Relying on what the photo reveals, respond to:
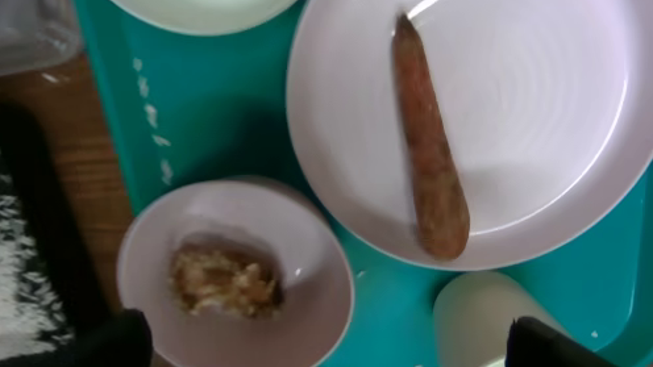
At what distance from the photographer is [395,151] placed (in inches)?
9.08

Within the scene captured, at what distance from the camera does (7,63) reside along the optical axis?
227 mm

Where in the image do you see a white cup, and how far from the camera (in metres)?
(486, 337), 0.197 metres

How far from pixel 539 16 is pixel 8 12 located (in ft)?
0.880

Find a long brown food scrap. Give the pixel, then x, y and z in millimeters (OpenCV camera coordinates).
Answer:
(427, 141), at (51, -21, 215)

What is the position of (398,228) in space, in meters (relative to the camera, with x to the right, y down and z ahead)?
(0.040, 0.025, 0.238)

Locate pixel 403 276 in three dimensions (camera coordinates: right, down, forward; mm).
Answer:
(47, 57, 263)

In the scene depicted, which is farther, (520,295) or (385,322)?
(385,322)

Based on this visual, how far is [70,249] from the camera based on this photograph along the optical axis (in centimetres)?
25.5

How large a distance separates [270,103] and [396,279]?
130 millimetres

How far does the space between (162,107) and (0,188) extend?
0.118m

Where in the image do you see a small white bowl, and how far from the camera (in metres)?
[237, 278], 0.245 metres

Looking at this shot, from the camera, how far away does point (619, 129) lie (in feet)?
0.719

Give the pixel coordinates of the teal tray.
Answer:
[211,100]

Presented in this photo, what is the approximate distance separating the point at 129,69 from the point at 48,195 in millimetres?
87

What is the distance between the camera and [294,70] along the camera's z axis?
20.6 cm

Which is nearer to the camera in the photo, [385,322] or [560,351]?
[560,351]

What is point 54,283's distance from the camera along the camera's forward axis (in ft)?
0.763

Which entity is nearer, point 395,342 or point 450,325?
point 450,325

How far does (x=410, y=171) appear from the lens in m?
0.233

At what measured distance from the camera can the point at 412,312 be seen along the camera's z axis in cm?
27.1

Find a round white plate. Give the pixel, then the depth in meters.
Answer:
(527,88), 0.219 meters
